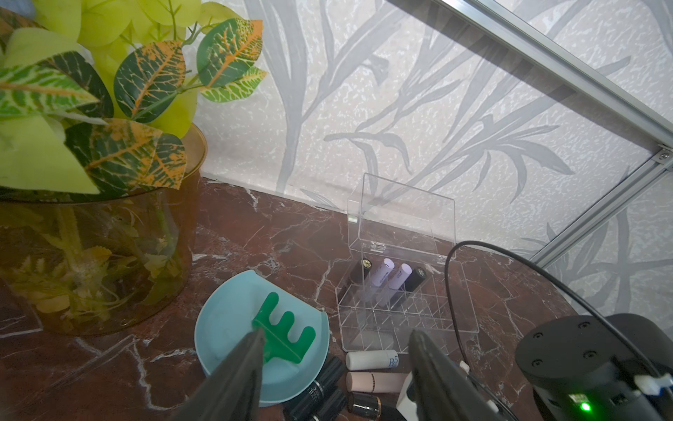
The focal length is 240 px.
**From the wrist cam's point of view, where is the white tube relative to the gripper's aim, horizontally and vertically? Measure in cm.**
right by 4.5 cm, down by 19.9 cm

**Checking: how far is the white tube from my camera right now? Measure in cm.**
29.1 cm

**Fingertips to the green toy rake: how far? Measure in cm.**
20.7 cm

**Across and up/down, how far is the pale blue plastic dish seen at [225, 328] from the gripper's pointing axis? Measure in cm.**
left by 12.5 cm, down by 14.7 cm

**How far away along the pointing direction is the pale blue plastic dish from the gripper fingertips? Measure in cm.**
12.1 cm

